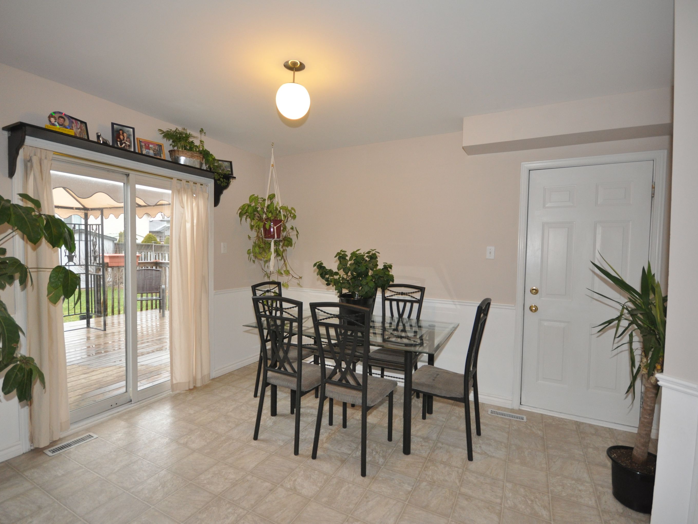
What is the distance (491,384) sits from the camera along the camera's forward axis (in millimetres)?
3354

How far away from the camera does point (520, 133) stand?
9.67ft

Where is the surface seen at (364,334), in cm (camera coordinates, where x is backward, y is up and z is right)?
(-213, -43, 9)

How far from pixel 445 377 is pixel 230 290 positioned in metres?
2.53

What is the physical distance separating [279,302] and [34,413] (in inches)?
71.2

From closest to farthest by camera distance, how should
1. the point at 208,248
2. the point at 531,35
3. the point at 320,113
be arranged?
the point at 531,35
the point at 320,113
the point at 208,248

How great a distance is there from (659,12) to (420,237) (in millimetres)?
2275

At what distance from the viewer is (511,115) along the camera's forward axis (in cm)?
298

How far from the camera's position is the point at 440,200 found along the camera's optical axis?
11.7ft

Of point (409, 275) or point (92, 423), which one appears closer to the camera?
point (92, 423)

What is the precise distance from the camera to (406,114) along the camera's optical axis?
3068 millimetres

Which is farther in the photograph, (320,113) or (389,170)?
(389,170)

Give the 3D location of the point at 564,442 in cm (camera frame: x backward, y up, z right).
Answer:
(-266, -133, 158)

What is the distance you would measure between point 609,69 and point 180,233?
11.6 ft

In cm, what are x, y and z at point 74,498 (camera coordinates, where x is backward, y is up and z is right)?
(-194, -129, -150)

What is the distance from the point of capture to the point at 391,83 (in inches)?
98.7

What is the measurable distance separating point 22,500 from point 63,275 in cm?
123

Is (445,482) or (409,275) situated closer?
(445,482)

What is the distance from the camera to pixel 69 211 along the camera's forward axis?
2.69 m

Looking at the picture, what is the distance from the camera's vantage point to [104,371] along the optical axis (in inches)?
117

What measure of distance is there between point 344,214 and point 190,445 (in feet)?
8.63

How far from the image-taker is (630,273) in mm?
2893

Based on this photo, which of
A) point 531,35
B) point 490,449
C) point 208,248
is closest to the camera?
point 531,35
